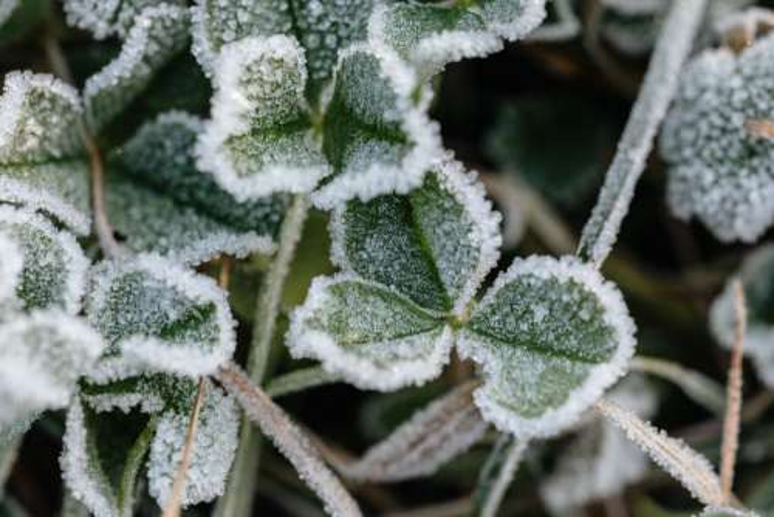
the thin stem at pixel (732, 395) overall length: 0.021 metres.
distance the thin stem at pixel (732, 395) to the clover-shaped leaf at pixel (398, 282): 0.036 metres.
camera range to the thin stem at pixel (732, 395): 0.168 metres.
